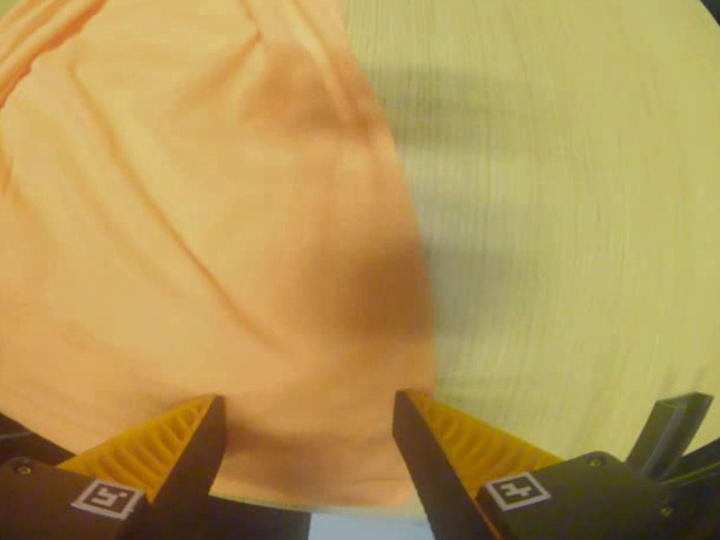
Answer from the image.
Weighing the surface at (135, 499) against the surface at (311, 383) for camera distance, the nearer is the surface at (135, 499).
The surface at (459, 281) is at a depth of 6 inches.
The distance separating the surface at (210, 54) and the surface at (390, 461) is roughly 9 inches.
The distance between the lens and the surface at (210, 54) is 5 inches.
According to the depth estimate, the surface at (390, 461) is 6 inches from the camera.
